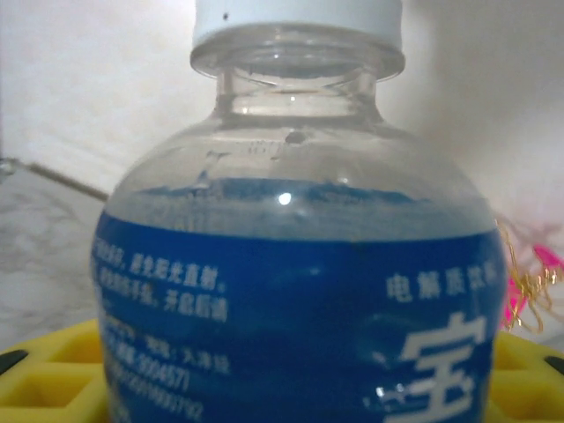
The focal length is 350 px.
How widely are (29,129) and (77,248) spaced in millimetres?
211

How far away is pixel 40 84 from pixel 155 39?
20.0 cm

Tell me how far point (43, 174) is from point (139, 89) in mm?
258

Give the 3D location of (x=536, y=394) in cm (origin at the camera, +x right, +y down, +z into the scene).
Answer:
(4.3, 3.1, 5.7)

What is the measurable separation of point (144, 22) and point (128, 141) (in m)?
0.186

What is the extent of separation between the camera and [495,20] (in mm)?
389

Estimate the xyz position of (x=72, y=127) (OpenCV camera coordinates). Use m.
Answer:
(-0.328, -0.130, 0.538)

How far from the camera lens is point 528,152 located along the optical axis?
49.2 centimetres

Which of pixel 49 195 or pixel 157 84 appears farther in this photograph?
pixel 49 195

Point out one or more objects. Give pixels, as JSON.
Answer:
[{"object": "clear blue-labelled plastic bottle", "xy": [300, 264]}]

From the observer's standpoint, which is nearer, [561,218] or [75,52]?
[75,52]

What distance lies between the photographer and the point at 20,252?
0.480m

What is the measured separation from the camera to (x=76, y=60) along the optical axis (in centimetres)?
46.8

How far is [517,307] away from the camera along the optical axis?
595 millimetres

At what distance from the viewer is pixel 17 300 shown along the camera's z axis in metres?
0.439

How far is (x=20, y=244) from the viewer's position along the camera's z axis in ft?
1.596

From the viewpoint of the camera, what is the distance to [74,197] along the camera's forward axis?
0.580 metres

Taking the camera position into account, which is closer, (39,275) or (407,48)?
(407,48)
